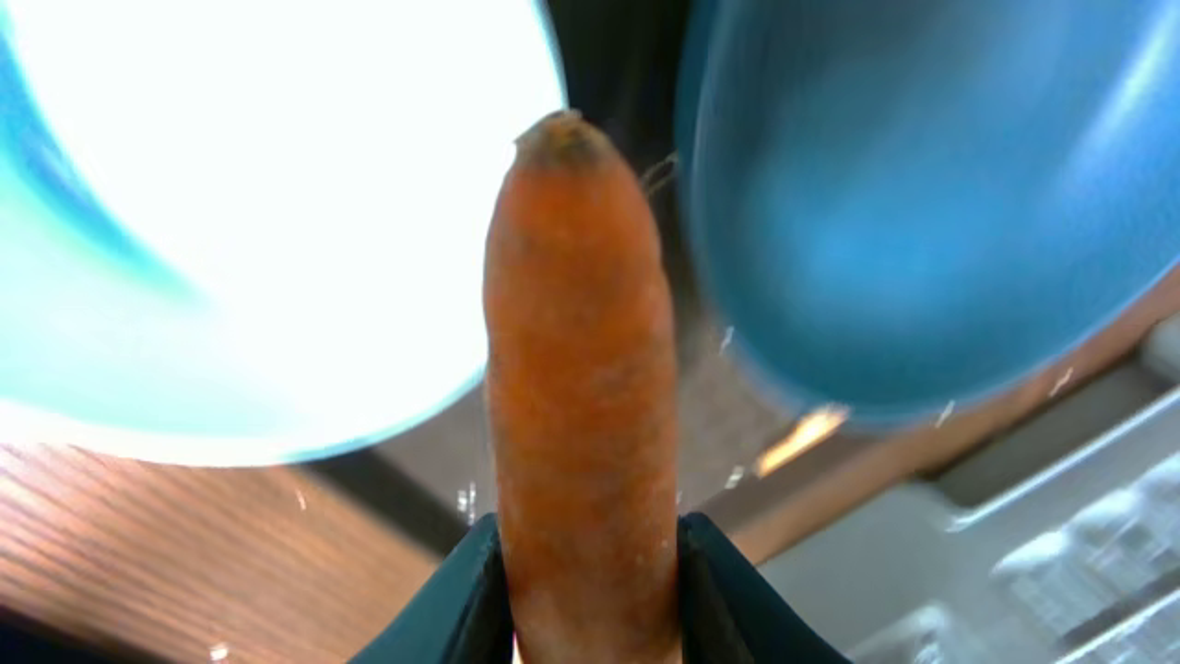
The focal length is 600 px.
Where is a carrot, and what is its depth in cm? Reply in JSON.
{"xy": [579, 380], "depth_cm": 6.8}
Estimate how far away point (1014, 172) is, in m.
0.21
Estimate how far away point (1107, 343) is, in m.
0.31
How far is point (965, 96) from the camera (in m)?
0.19
